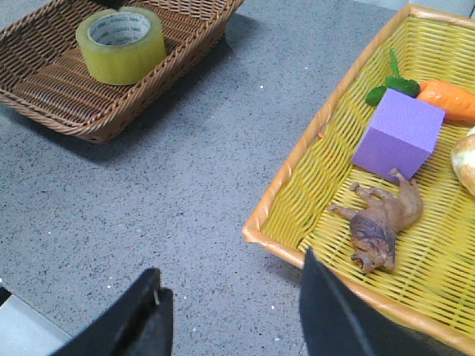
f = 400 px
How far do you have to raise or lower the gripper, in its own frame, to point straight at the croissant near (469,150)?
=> The gripper should go 3.5 cm down.
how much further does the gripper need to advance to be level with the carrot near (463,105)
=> Around 34.0 cm to go.
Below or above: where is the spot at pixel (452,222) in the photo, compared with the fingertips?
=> In the photo, the spot at pixel (452,222) is above the fingertips.
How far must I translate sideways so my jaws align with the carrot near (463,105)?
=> Something like 25.1 cm right.
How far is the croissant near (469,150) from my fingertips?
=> Around 36.7 cm to the croissant near (469,150).
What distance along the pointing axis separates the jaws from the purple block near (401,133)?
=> Still 27.1 cm.
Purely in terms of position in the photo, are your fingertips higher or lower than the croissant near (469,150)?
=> In the photo, the fingertips appear lower than the croissant near (469,150).
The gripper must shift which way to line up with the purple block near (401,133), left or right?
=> Looks like right.
